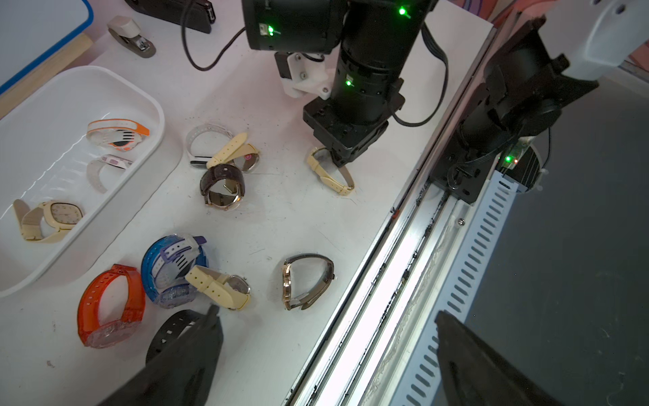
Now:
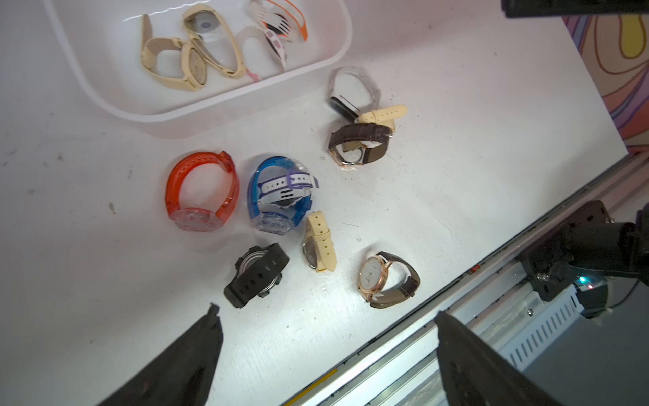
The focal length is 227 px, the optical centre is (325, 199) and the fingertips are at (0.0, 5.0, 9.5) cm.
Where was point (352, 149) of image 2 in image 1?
[224, 192]
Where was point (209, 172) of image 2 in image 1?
[118, 285]
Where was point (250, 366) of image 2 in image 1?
out of view
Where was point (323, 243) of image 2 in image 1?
[209, 290]
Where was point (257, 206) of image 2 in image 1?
[155, 291]
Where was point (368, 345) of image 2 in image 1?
[322, 342]
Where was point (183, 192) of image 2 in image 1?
[102, 315]
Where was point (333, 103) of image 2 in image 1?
[195, 165]
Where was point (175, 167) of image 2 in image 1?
[81, 301]
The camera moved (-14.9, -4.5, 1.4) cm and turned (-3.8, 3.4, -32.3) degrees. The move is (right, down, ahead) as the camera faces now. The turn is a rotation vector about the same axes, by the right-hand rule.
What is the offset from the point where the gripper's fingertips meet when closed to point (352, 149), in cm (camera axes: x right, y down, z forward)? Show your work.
In image 1: (224, 192)
Lens distortion: small
Without the rotation = (224, 192) rotated by (3.8, -3.4, 32.3) degrees = (231, 118)
Shift in x = 231 - 352 = -121 px
Pixels from centre = 231 - 325 = -94 px
Depth = (focal length · move right - pixels from centre · move ahead) / shift = (227 · (-14.9) - (-94) · 1.4) / (-121) = (-3382.3 - (-131.6)) / (-121) = -3250.7 / (-121) = 26.9 cm
Right of the camera ≈ 3.2 cm
Down from the camera ≈ -5.6 cm
From the fingertips = (right, down, depth) - fingertips = (3.2, -5.6, 26.9) - (0.0, 5.0, 9.5) = (3.2, -10.6, 17.4) cm
Between the fingers? no
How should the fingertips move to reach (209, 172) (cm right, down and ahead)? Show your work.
In image 1: (118, 285)
Lens distortion: small
Without the rotation = (118, 285) rotated by (3.8, -3.4, 32.3) degrees = (83, 140)
Shift in x = 83 - 209 = -126 px
Pixels from centre = 83 - 325 = -242 px
Depth = (focal length · move right - pixels from centre · move ahead) / shift = (227 · (-14.9) - (-242) · 1.4) / (-126) = (-3382.3 - (-338.8)) / (-126) = -3043.5 / (-126) = 24.2 cm
Right of the camera ≈ -12.4 cm
Down from the camera ≈ -2.7 cm
From the fingertips = (right, down, depth) - fingertips = (-12.4, -2.7, 24.2) - (0.0, 5.0, 9.5) = (-12.4, -7.7, 14.7) cm
Between the fingers? no
